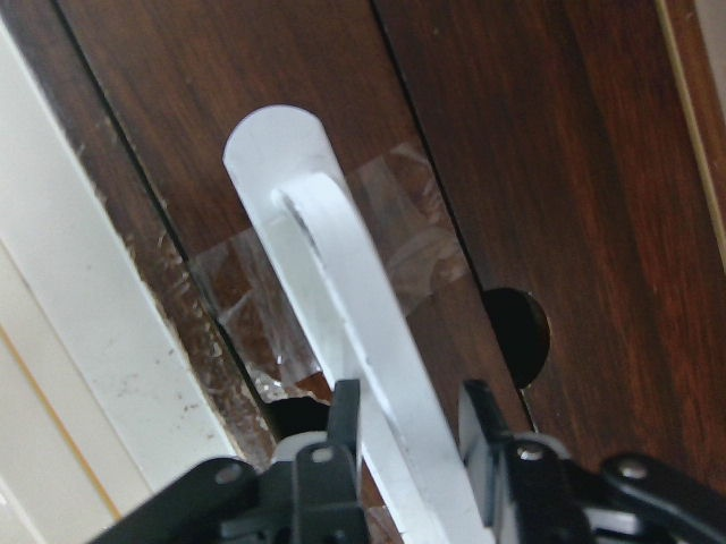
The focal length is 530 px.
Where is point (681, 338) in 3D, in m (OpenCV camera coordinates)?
(0.120, 0.026, 0.205)

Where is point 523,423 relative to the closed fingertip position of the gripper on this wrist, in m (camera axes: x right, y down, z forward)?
(0.043, 0.016, 0.032)

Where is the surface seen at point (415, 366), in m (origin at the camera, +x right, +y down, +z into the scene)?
(0.012, 0.026, 0.143)

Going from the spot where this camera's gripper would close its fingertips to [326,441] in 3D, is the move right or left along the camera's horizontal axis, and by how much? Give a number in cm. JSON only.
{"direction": "left", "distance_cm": 2.1}

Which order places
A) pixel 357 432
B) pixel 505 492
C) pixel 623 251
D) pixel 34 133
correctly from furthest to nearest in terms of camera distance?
pixel 623 251, pixel 34 133, pixel 357 432, pixel 505 492

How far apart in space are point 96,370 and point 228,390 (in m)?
0.038

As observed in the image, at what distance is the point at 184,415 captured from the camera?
0.538 feet

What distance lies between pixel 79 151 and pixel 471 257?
0.397 ft

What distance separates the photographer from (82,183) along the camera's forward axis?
147 mm

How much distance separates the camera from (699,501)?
0.092 m

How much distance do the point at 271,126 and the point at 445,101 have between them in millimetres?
56

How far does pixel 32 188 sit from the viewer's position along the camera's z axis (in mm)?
144

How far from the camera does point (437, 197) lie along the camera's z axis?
6.74 inches

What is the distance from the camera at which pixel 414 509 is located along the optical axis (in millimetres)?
160

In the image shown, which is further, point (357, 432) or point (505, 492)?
point (357, 432)

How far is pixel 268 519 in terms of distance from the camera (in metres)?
0.101

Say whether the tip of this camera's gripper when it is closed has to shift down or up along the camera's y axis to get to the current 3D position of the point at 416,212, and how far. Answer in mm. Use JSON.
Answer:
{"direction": "up", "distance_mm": 57}

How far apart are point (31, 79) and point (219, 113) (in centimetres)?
4.8

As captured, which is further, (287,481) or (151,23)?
(151,23)

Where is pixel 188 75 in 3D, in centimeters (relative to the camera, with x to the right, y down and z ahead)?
(-5.1, -5.4, 14.8)

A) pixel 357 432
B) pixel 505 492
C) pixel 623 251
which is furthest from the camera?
pixel 623 251

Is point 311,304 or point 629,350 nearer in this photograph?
point 311,304

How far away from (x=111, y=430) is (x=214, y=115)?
0.323 feet

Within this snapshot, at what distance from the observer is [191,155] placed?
15.1 cm

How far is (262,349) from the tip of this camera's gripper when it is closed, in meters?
0.047

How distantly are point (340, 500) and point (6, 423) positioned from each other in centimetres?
11.9

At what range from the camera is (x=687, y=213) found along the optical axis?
198 millimetres
